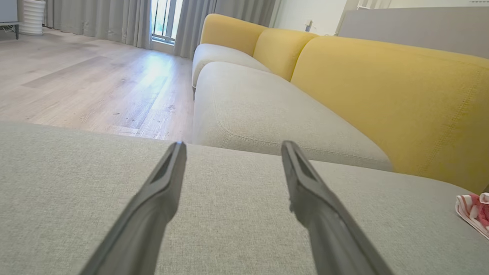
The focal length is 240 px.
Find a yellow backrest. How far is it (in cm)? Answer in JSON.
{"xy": [439, 104], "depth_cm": 66.2}
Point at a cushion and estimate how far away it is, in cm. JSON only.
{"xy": [255, 112], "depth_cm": 71.5}
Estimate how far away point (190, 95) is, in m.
1.933
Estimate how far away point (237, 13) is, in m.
3.392
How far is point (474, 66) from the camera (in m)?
0.623
